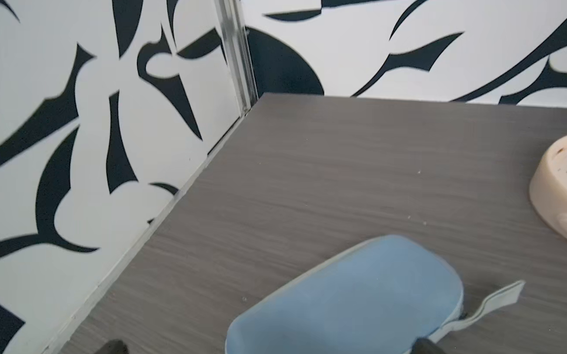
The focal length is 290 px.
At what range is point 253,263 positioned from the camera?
29.2 centimetres

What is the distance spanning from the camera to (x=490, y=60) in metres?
0.441

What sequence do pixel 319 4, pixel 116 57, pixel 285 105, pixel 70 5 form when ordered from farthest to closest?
pixel 285 105 → pixel 319 4 → pixel 116 57 → pixel 70 5

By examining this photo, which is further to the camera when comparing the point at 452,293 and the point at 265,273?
the point at 265,273

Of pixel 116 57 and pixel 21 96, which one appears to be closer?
pixel 21 96

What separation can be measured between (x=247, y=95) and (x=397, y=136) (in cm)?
30.0

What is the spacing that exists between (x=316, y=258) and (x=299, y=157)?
0.536 ft

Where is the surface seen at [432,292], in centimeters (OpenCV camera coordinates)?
(10.6, 7.8, 21.3)

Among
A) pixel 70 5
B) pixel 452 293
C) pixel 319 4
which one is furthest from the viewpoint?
pixel 319 4

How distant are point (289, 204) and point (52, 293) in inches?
11.07

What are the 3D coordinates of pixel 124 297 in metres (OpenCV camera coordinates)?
(-0.160, 0.114, 0.276)

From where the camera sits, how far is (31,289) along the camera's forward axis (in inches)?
10.93

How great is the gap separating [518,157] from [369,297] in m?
0.273

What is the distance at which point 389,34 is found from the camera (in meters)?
0.466

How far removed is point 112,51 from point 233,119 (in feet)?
0.891

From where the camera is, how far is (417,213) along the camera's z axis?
0.315 meters

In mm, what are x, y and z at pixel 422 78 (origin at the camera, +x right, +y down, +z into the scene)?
(216, -144, 484)

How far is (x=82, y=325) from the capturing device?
0.257 metres

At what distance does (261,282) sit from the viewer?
274 mm

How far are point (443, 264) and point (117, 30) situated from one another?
15.93 inches

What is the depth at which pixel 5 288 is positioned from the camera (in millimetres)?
256

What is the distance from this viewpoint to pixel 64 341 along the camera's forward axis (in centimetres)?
25.0

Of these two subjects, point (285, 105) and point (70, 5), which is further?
point (285, 105)
